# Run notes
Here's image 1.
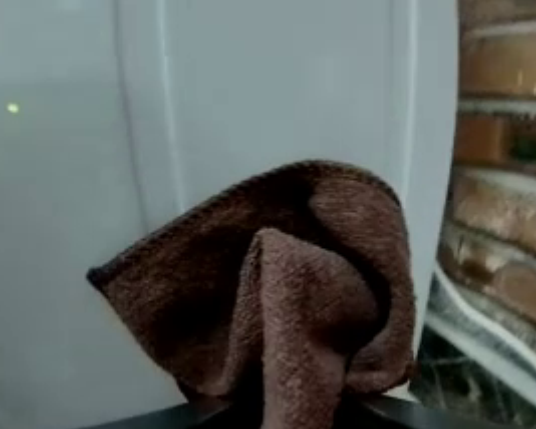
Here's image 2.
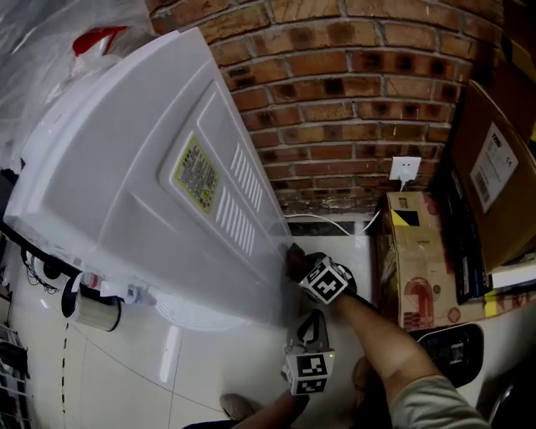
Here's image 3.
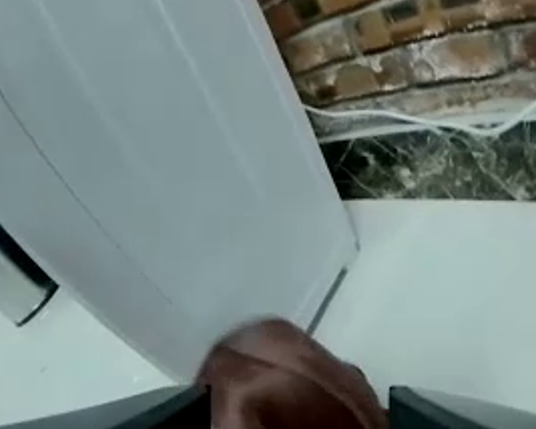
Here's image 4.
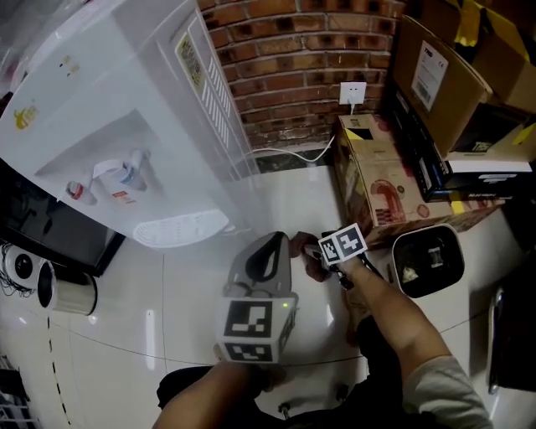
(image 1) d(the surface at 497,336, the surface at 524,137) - 180 mm
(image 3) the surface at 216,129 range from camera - 257 mm
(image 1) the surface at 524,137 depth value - 192 mm
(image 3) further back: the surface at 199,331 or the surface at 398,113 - the surface at 398,113
